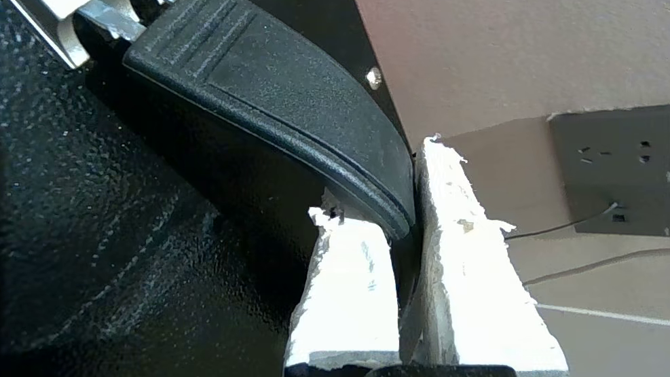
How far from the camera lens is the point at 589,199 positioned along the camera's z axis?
16.65 inches

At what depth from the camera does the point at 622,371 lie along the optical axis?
0.582 meters

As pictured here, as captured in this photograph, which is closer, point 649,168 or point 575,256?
point 649,168

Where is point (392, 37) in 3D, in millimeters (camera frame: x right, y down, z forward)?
(49, -128, 365)

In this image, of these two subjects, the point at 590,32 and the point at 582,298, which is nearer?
the point at 590,32

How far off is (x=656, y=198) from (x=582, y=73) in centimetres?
16.2

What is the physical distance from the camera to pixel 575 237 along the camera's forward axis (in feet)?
1.602

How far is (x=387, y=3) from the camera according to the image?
0.341 m

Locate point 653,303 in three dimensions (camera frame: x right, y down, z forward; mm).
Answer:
(414, 149, 535)

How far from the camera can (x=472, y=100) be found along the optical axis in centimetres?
38.7

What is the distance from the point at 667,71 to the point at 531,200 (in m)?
0.199

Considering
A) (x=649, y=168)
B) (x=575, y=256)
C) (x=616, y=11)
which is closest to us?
(x=616, y=11)

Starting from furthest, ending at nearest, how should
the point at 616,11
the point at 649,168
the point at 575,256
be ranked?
the point at 575,256, the point at 649,168, the point at 616,11

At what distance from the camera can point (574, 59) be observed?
1.032 feet

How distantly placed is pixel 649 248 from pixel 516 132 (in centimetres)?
21.9

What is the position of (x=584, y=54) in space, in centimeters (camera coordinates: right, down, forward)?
(18.6, -10.0, 30.8)

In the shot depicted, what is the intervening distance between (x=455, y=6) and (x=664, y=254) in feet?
1.207

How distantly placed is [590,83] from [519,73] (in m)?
0.054

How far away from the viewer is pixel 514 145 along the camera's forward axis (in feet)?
1.342

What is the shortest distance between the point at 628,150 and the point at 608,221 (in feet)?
0.370

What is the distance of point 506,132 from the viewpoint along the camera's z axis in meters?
0.400

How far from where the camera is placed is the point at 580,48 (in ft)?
1.003

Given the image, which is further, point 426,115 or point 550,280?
point 550,280
